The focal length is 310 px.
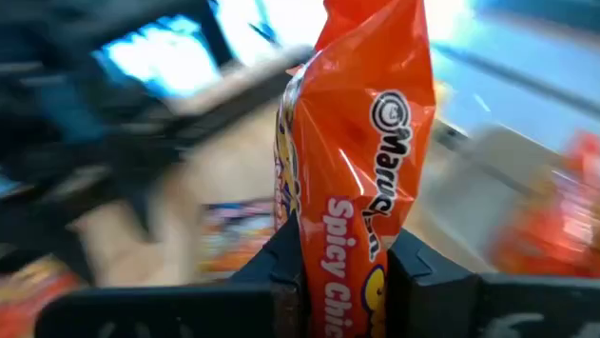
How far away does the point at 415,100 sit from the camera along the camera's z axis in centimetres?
6.6

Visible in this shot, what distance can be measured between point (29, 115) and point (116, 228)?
0.33 metres

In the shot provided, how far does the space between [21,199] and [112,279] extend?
10.33 inches

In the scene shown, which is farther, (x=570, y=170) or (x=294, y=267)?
(x=570, y=170)

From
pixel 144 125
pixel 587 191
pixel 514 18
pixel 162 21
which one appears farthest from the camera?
pixel 514 18

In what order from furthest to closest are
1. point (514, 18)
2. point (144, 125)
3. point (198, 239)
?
point (514, 18)
point (198, 239)
point (144, 125)

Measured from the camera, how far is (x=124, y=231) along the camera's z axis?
473 millimetres

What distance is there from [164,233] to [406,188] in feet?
1.49

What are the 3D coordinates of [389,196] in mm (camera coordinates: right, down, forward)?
(19, 6, 65)

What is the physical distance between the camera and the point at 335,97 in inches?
2.57

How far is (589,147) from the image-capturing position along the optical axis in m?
0.28

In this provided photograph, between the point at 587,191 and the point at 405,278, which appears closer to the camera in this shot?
the point at 405,278

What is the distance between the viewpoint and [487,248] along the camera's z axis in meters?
0.30

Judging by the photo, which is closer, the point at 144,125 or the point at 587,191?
the point at 144,125

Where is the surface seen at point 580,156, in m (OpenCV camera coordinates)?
(0.263, -0.012, 0.282)

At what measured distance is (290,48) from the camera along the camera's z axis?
69.9cm

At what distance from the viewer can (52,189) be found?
8.51 inches

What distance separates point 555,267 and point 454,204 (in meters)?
0.15

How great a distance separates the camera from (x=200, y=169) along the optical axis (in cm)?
52.8

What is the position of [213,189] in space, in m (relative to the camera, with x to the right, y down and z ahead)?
(-0.136, 0.033, 0.490)

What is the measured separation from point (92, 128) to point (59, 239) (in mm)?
82

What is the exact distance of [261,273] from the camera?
6.3cm

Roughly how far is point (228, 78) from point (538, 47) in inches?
79.22
